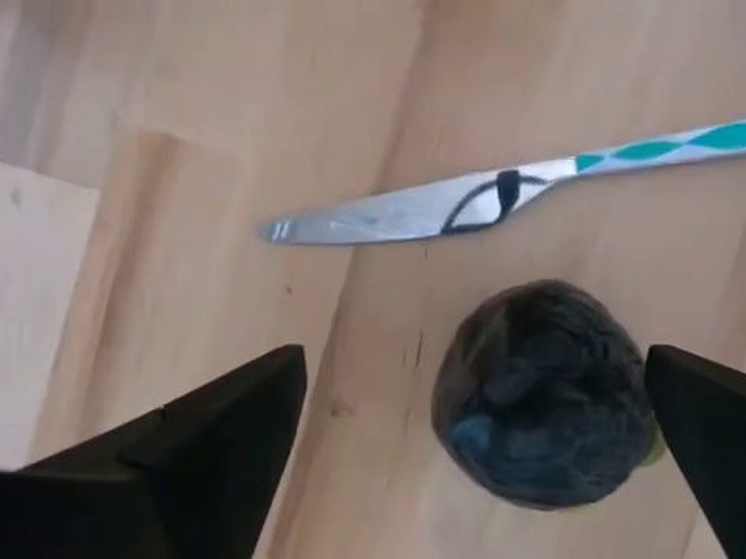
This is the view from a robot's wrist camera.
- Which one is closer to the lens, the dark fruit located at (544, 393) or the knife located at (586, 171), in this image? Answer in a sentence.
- Measured from the camera, the closer of the dark fruit located at (544, 393) and the knife located at (586, 171) is the dark fruit.
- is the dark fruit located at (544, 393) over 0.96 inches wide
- Yes.
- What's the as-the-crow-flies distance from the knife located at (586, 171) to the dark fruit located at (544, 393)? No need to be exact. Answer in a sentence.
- The distance separating the knife located at (586, 171) and the dark fruit located at (544, 393) is roughly 0.08 metres.
